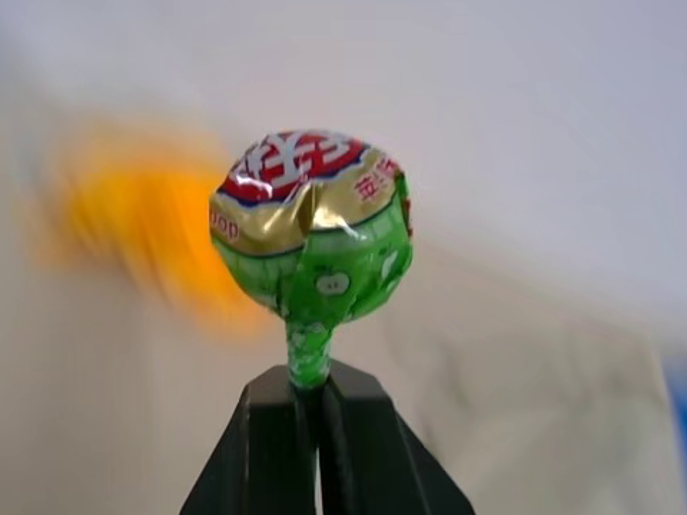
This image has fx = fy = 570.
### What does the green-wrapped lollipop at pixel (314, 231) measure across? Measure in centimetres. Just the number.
2.8

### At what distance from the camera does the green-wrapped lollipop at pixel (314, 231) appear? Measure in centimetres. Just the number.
7.4

